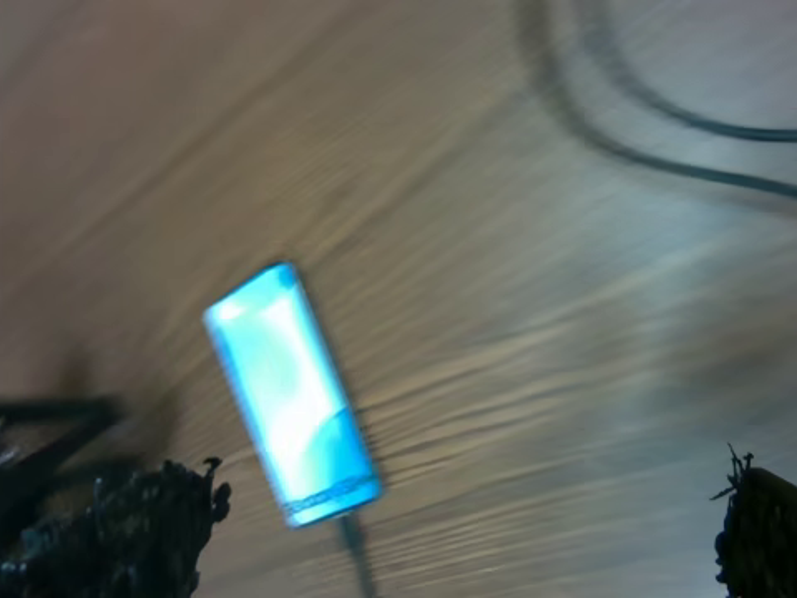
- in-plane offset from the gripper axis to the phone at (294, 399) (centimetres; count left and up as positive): 11.3, -12.6
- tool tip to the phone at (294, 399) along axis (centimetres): 20.6
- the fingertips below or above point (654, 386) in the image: below
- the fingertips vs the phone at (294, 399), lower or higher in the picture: lower
